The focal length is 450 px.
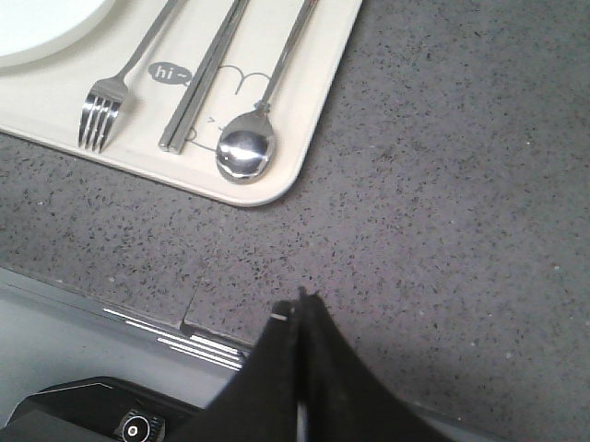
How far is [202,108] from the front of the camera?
12.48 inches

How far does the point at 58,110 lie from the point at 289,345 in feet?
0.954

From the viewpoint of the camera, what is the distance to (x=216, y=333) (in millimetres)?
258

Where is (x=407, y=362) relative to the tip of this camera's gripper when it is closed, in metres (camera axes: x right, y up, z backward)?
(0.061, -0.052, -0.136)

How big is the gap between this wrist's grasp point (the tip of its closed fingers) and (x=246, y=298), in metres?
0.152

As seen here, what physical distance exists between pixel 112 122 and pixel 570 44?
341mm

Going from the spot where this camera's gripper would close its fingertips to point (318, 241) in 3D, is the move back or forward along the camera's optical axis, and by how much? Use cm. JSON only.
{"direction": "forward", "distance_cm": 16.4}

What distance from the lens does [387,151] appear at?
307mm

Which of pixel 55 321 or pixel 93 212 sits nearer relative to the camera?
pixel 93 212

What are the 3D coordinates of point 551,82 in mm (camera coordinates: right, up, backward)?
(189, 93, -334)

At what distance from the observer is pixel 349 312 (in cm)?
26.3

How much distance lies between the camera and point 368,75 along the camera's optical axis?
33.3 cm

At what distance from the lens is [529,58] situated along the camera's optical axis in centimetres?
34.3

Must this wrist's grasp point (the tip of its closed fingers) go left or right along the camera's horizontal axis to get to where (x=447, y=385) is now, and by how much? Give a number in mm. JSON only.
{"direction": "right", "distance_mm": 81}

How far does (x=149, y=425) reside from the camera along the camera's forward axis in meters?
0.928

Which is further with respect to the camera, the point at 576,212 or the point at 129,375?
the point at 129,375

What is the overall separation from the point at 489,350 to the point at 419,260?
0.202 ft

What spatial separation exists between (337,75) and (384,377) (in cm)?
20.7

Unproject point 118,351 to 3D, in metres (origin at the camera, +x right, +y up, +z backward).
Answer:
(-0.403, -0.328, -1.063)

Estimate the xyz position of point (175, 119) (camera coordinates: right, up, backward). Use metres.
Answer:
(-0.079, 0.062, -0.308)

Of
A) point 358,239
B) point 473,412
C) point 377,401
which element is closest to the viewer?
point 377,401

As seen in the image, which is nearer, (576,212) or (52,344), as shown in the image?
(576,212)

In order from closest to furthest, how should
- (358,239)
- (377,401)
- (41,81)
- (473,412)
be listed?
(377,401)
(473,412)
(358,239)
(41,81)

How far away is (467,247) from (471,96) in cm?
11.6

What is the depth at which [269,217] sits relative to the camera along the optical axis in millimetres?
285

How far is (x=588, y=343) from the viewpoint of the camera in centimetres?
25.9

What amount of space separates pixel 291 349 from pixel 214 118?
0.820 ft
